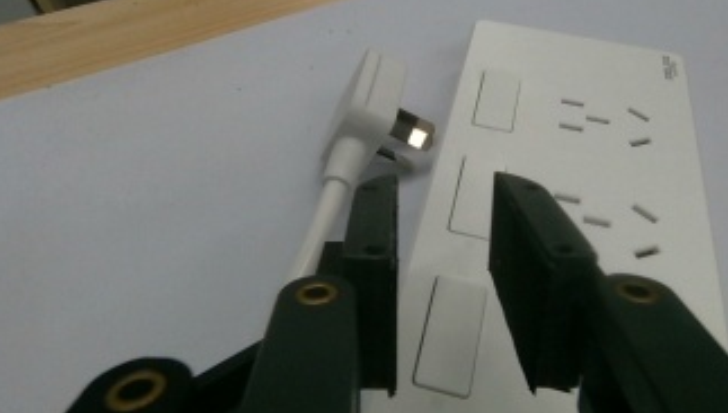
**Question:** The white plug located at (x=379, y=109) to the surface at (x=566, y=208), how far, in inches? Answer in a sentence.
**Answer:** As the crow flies, the white plug located at (x=379, y=109) to the surface at (x=566, y=208) is 2.6 inches.

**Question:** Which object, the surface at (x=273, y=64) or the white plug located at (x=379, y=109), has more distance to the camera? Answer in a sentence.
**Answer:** Between the surface at (x=273, y=64) and the white plug located at (x=379, y=109), the greater distance from the camera belongs to the surface at (x=273, y=64).

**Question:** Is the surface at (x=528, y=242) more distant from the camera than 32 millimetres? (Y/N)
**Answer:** Y

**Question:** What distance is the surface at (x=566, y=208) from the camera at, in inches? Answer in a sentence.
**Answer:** In camera coordinates, the surface at (x=566, y=208) has a depth of 5.7 inches.

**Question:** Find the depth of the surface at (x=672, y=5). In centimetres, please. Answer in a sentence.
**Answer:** Measured from the camera, the surface at (x=672, y=5) is 24.3 centimetres away.

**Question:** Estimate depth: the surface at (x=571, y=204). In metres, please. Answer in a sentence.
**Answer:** From where the picture was taken, the surface at (x=571, y=204) is about 0.145 metres away.

